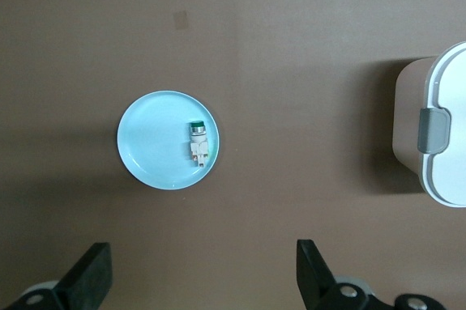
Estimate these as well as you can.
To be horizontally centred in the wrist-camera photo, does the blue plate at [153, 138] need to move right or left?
Right
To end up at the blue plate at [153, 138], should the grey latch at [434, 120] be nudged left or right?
Left
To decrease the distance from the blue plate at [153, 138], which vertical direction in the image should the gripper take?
Up
